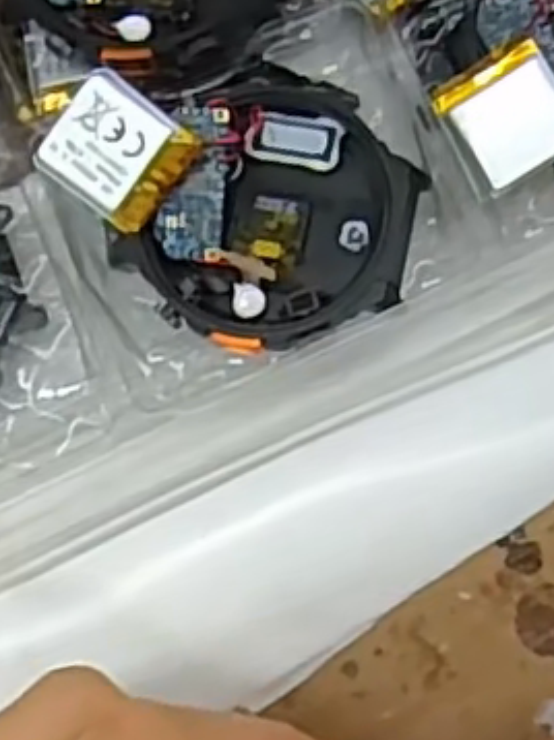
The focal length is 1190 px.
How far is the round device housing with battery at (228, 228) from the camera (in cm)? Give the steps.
Edges: (44, 173), (423, 173)
Actual span ≈ 6.8 cm
Span in the image = 423 - 44 = 379 px
Depth = focal length · actual span / span in the image = 1190 · 6.8 / 379 = 21.4 cm
